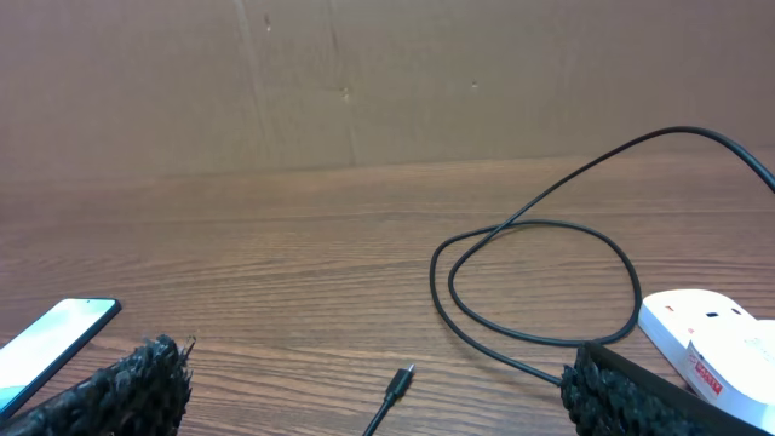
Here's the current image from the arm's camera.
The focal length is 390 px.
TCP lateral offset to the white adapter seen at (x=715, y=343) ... right 203 millimeters
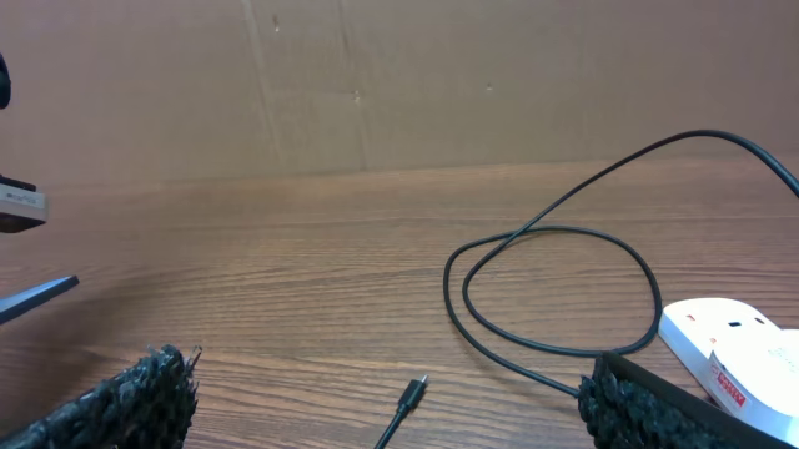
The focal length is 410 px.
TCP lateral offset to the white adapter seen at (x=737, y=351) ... right 206 millimeters
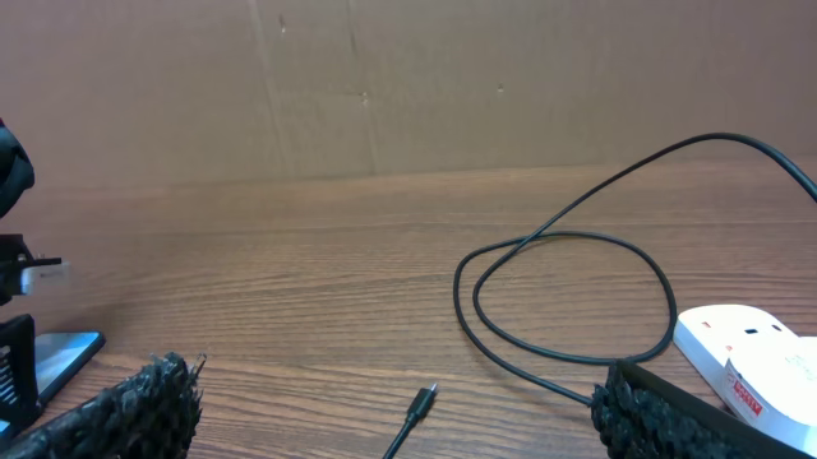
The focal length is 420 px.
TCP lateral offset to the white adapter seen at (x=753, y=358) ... right 206 millimeters
